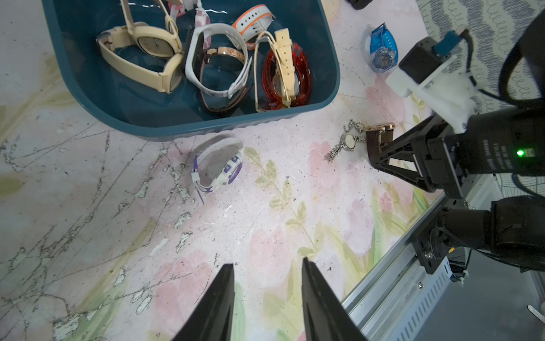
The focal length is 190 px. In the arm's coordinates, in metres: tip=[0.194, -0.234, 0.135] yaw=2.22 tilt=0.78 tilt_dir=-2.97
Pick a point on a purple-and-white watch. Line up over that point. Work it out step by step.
Purple-and-white watch: at (231, 168)
Spot straight below the gripper: (220, 238)
Gap right in the picture ≈ 0.001 m
Gap up in the picture ≈ 0.066 m
Picture right, in the arm's axes = (cos(yaw), sin(yaw)) = (cos(2.22), sin(2.22)) = (-0.605, 0.797)
Picture up, in the arm's axes = (-sin(yaw), cos(yaw)) = (-0.797, -0.605)
Move = gap right × picture right + gap up × picture up = 0.001 × (-0.605, 0.797) + 0.066 × (-0.797, -0.605) = (-0.053, -0.039) m
Target = tip + move = (0.194, -0.234) + (-0.053, -0.039) = (0.141, -0.273) m
Distance to move = √((-0.053)² + (-0.039)²) = 0.066 m
Already lined up (within 0.02 m)? 0.066 ≥ 0.02, so no
